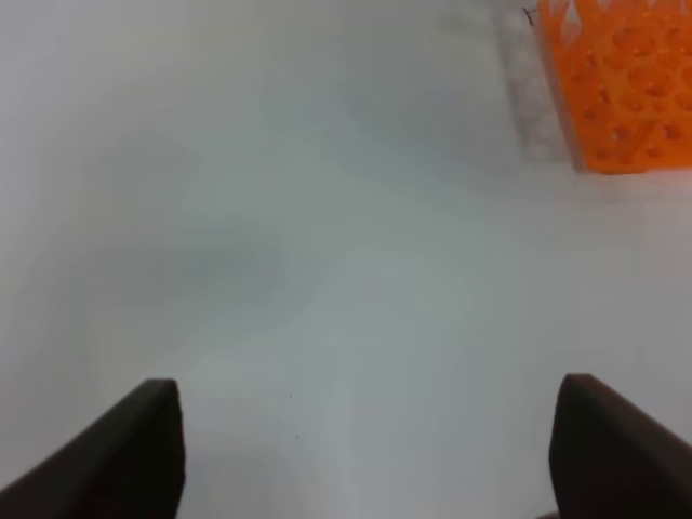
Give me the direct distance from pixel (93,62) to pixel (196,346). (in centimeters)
approximately 24.1 centimetres
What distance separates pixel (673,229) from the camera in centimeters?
approximately 43.2 centimetres
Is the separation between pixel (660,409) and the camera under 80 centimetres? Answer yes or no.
yes
